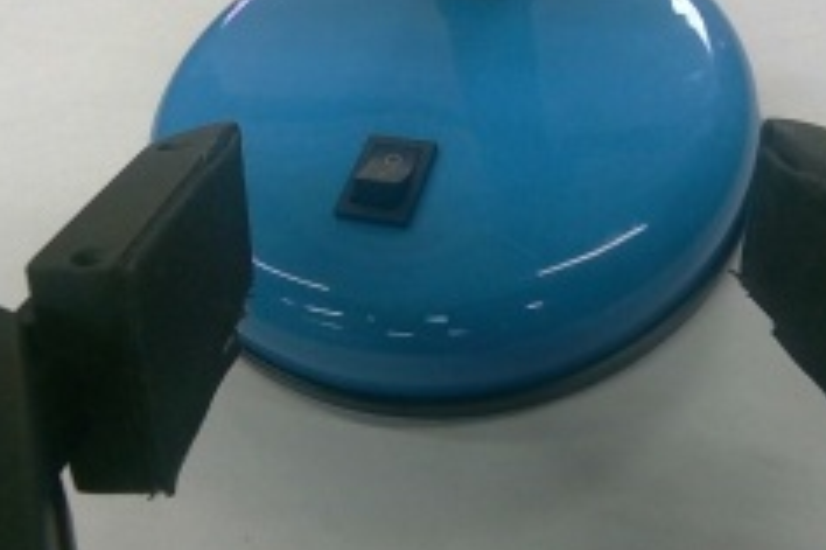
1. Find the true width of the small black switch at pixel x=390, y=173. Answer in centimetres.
1.3 cm
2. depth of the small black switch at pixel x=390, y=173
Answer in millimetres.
150 mm
